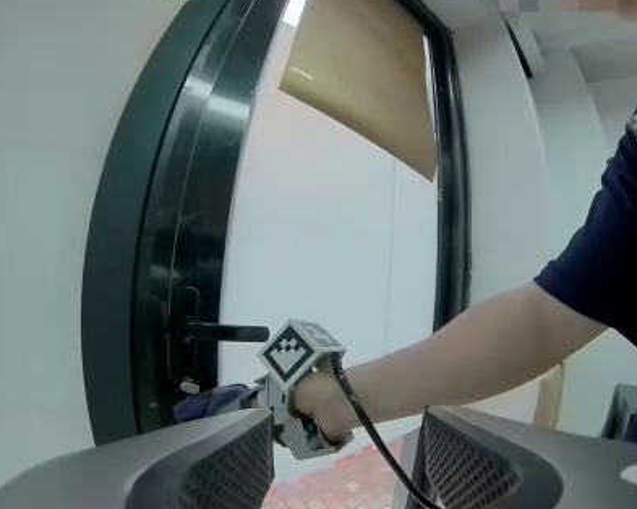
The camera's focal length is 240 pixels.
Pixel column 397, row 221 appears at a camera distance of 65.8 cm.
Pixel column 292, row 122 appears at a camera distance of 50.1 cm.
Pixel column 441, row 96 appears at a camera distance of 88.4 cm.
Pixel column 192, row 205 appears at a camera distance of 35.2 cm.
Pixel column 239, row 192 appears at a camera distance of 42.8 cm.
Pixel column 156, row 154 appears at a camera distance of 30.6 cm.
